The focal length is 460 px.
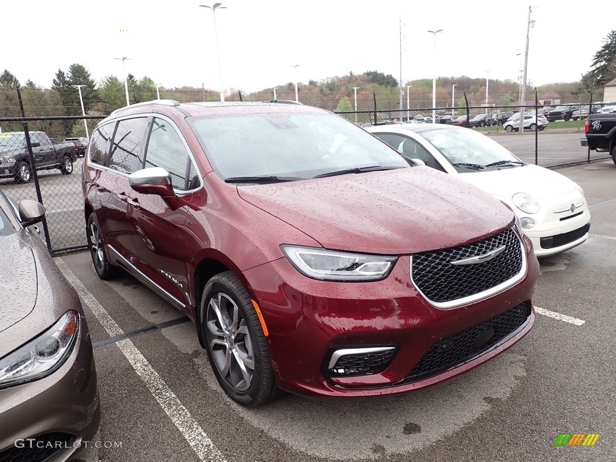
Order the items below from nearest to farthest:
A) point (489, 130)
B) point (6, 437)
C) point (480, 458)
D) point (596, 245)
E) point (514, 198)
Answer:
1. point (6, 437)
2. point (480, 458)
3. point (514, 198)
4. point (596, 245)
5. point (489, 130)

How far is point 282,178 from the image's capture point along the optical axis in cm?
288

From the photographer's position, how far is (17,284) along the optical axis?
2.21 metres

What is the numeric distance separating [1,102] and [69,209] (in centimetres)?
2602

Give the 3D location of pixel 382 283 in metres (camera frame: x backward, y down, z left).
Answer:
(-2.13, 0.24, -0.35)

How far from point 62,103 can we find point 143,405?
127ft

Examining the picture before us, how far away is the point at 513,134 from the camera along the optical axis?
1555cm

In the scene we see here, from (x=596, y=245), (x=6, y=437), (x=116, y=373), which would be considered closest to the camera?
(x=6, y=437)

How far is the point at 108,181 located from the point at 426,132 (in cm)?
386

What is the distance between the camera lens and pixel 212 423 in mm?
2580

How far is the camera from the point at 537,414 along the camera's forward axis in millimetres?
2527

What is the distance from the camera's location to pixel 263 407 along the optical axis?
2691 mm

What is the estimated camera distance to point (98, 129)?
194 inches

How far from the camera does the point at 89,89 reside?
206 ft

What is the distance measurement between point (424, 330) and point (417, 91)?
6263 centimetres

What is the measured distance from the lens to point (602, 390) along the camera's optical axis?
272 cm

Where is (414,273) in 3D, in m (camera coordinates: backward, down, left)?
(-2.16, 0.20, -0.50)

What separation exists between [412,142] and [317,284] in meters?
4.12

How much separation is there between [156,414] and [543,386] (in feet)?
7.56

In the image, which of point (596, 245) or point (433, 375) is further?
point (596, 245)

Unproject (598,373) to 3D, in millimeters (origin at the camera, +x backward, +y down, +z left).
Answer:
(-2891, 895, -1821)

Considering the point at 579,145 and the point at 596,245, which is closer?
the point at 596,245

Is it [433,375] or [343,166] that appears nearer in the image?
[433,375]
